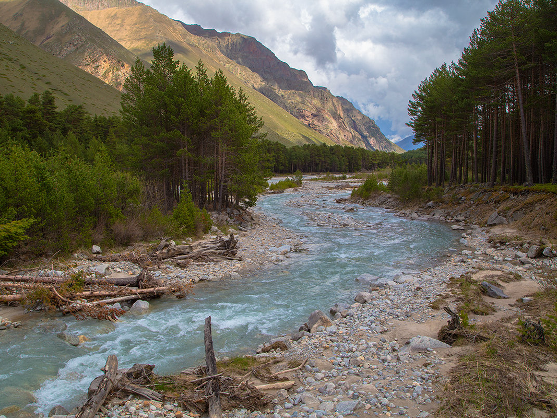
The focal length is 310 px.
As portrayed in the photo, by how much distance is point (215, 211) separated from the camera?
944 inches

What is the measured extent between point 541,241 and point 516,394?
14.7 m

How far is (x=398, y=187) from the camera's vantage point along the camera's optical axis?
37870 mm

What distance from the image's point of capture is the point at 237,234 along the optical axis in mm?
20543

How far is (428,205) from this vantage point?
32.7 m

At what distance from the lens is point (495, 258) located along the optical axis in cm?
1427

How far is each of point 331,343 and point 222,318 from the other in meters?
3.32

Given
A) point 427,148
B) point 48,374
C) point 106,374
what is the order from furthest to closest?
point 427,148, point 48,374, point 106,374

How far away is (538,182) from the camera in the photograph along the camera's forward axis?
80.1ft

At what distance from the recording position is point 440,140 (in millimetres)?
39402

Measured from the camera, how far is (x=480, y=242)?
18.1m

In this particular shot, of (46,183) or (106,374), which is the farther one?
(46,183)

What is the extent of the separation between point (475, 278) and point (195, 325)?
983 cm

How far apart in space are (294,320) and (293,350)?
78.6 inches

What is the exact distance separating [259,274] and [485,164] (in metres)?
32.3

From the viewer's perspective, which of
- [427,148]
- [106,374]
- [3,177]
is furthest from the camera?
[427,148]

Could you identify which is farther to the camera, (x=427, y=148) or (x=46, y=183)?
(x=427, y=148)

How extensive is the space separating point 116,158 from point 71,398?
38840mm

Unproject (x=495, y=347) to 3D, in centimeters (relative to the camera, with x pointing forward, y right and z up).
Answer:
(545, 373, -237)

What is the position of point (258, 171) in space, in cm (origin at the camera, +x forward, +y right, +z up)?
(2624, -175, 317)

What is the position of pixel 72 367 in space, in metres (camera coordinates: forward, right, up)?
(6.19, -4.18, -3.20)

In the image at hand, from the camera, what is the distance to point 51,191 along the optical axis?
11.8 metres

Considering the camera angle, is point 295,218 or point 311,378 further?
point 295,218
